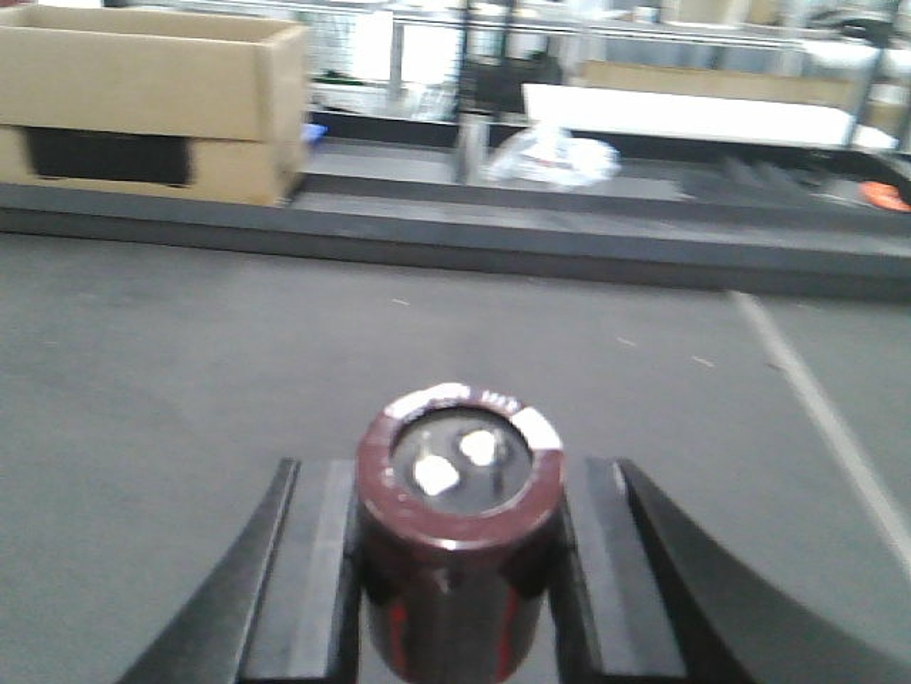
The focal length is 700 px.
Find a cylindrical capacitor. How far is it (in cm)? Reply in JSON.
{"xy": [460, 463], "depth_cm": 10.1}
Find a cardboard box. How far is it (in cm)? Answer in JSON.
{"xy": [172, 86], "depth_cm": 97.3}
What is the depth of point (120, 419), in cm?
70.6
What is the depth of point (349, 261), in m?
1.052
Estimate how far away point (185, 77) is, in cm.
96.6
